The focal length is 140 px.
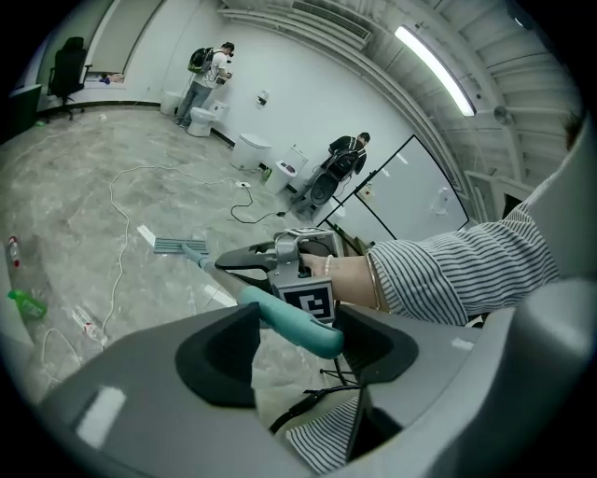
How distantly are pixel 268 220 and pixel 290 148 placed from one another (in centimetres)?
135.7

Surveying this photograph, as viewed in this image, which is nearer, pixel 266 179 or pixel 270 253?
pixel 270 253

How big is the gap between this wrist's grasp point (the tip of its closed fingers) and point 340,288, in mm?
61

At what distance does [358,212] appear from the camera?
8.674 feet

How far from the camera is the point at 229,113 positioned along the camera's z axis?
2.029 metres

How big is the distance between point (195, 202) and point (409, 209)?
6.879ft

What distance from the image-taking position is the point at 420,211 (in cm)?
126.7

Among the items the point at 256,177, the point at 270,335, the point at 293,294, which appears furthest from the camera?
the point at 256,177

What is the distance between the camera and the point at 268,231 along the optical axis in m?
1.439

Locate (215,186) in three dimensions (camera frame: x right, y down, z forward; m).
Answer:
(-0.894, -0.553, 1.337)

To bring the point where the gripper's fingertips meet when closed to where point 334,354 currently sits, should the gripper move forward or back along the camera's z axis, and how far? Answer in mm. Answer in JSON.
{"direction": "back", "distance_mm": 42}

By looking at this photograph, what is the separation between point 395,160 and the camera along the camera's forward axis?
1.124 metres

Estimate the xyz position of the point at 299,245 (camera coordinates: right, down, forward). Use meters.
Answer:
(0.001, 0.010, 0.200)

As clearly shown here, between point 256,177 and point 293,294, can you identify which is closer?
point 293,294

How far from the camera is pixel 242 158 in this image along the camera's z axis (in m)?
1.807

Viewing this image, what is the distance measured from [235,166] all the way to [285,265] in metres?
2.253

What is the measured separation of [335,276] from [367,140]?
2.249 metres

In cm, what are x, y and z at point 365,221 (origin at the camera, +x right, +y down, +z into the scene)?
(135.1, -32.9, 272.9)

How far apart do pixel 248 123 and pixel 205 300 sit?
2.902 m

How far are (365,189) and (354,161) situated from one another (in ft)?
2.103

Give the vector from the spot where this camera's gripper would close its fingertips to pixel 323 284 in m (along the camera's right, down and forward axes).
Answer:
(0.014, -0.011, 0.015)

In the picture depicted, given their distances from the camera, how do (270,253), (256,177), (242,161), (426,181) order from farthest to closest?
(256,177)
(242,161)
(426,181)
(270,253)

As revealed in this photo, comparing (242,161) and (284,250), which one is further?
(242,161)

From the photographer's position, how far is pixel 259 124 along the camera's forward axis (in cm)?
211.2

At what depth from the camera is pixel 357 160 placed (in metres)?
1.667

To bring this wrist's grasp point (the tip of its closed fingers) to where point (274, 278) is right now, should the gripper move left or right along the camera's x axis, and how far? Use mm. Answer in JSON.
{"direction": "left", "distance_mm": 33}

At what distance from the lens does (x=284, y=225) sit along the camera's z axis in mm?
1704
